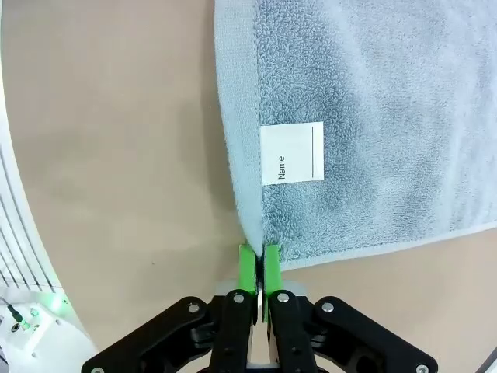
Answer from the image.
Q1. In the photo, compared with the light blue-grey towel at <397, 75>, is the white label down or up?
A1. Down.

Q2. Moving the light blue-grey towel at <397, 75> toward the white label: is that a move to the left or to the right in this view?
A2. Left.

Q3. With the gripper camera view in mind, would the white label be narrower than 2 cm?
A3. Nope.

